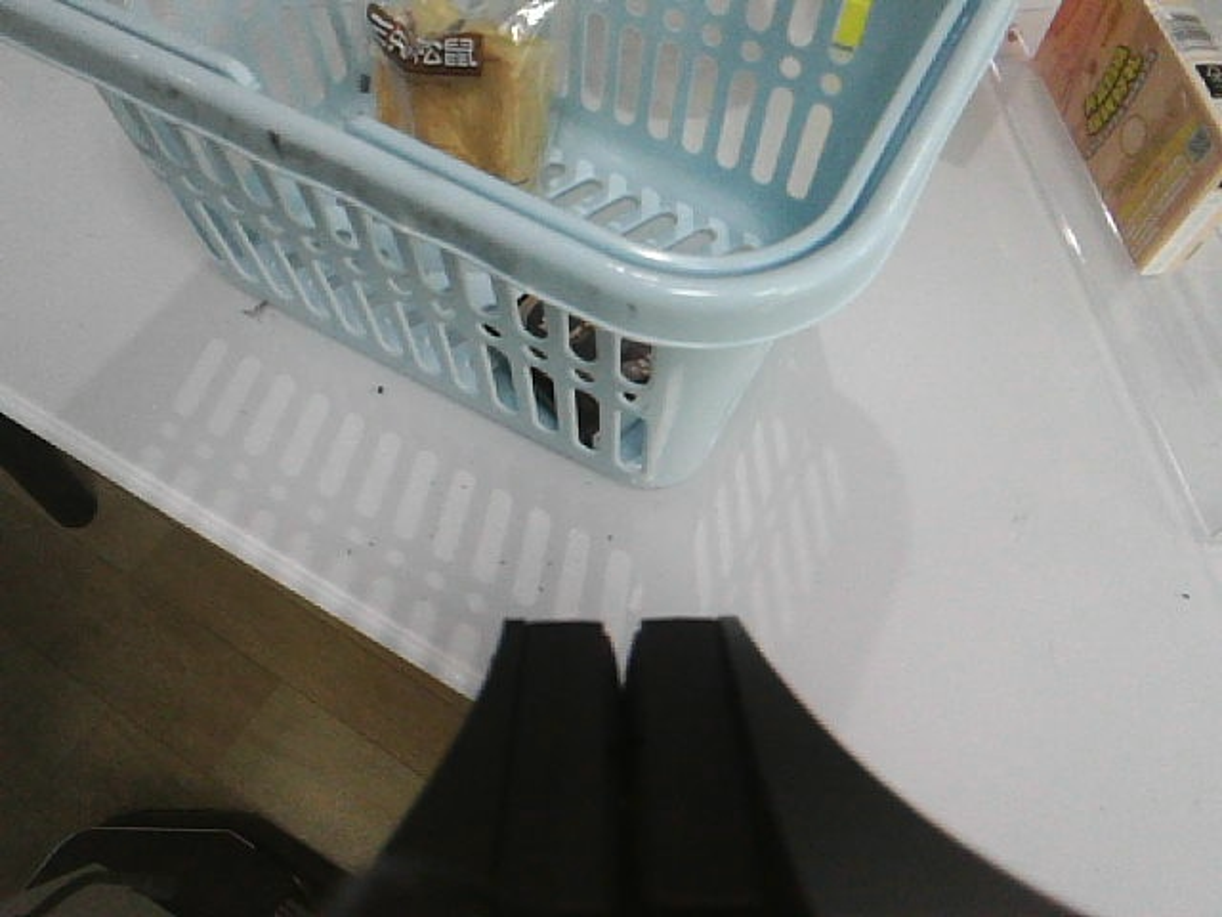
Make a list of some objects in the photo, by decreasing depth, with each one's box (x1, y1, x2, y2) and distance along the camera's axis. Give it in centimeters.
- light blue plastic basket: [0, 0, 1014, 485], 46.9 cm
- clear plastic tray: [997, 36, 1222, 541], 45.7 cm
- orange snack box: [1035, 0, 1222, 275], 45.2 cm
- packaged brown bread: [367, 0, 559, 187], 41.4 cm

